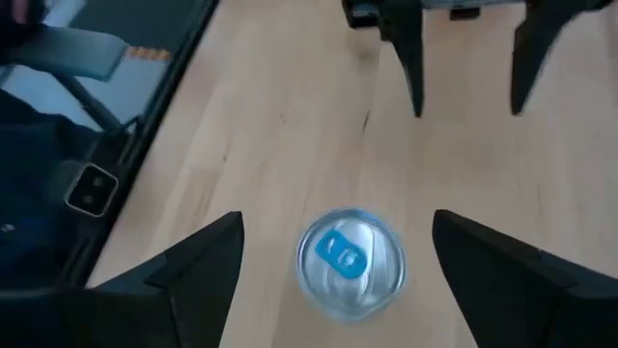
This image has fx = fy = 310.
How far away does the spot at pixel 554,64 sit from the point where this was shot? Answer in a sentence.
The distance from the camera to the spot at pixel 554,64 is 322 mm.
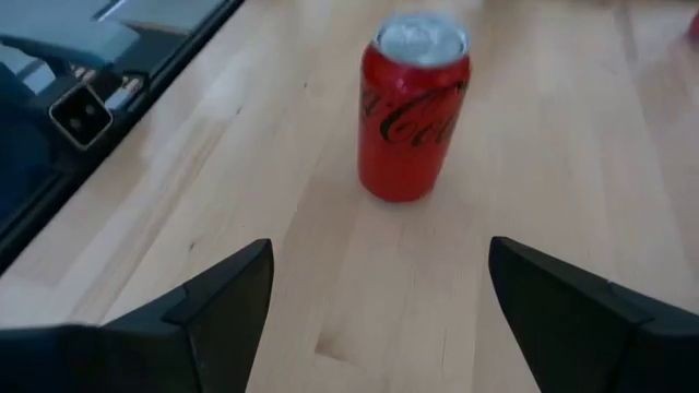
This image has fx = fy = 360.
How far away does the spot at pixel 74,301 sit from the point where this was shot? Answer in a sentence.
The distance from the camera to the spot at pixel 74,301 is 232 mm.
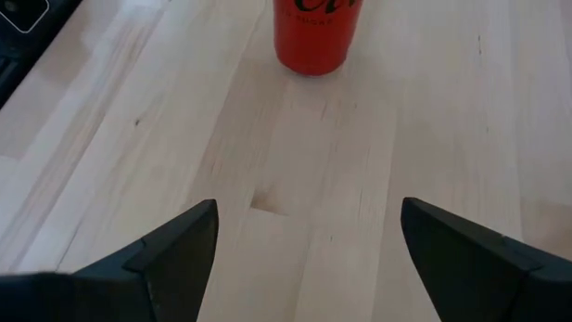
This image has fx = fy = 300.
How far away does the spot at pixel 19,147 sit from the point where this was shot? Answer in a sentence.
The distance from the camera to the spot at pixel 19,147 is 229 mm.
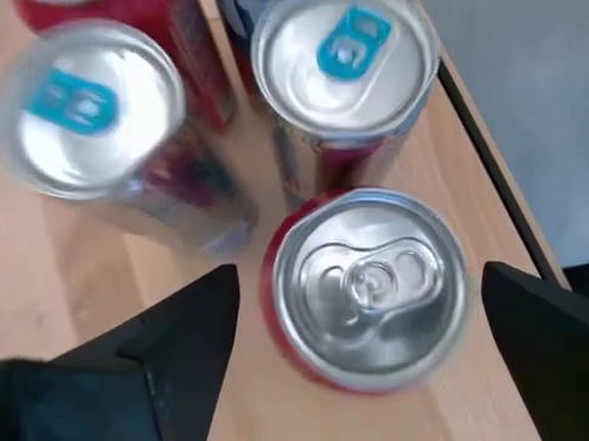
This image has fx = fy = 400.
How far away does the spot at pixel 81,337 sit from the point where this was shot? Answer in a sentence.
The distance from the camera to the spot at pixel 81,337 is 264 mm.
